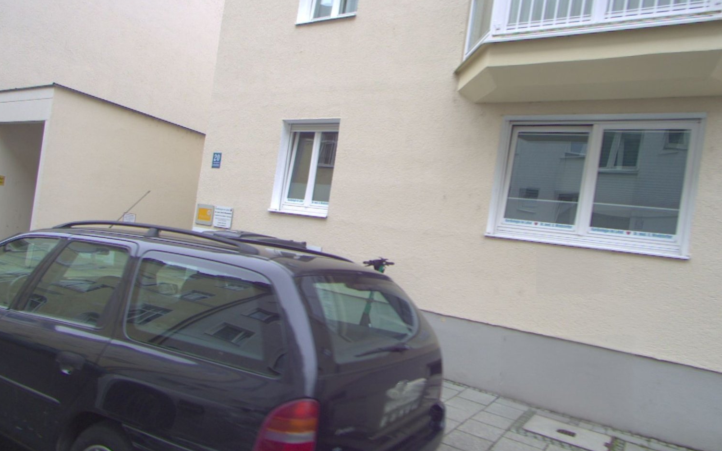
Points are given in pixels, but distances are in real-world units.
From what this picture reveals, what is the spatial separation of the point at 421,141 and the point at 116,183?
9.58m

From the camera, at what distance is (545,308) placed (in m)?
5.01

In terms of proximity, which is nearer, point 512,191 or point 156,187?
point 512,191

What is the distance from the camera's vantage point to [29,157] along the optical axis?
13.9 metres

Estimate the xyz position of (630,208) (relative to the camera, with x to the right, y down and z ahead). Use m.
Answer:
(2.80, -0.17, 4.86)

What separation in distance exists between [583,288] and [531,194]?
121 centimetres

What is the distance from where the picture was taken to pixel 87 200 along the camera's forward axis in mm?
11946

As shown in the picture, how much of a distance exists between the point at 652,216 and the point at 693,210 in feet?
1.16

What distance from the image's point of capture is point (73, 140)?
1165 centimetres

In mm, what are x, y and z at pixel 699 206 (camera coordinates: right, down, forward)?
(3267, -177, 4507)

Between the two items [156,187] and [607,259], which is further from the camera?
[156,187]

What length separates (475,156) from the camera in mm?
5607

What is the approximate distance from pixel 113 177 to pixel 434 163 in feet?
32.0

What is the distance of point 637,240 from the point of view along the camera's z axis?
188 inches

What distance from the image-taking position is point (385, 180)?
20.5 feet

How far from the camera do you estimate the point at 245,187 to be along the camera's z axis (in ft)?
25.2

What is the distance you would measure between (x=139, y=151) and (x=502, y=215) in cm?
1071

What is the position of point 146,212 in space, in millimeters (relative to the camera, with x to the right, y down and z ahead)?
(-5852, -327, 13169)

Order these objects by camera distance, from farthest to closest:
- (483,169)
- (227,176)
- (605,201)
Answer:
1. (227,176)
2. (483,169)
3. (605,201)

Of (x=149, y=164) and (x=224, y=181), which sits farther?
(x=149, y=164)

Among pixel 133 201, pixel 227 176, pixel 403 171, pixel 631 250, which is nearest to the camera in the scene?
pixel 631 250

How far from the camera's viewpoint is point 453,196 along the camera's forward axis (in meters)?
5.70

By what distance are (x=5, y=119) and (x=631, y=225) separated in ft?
47.4
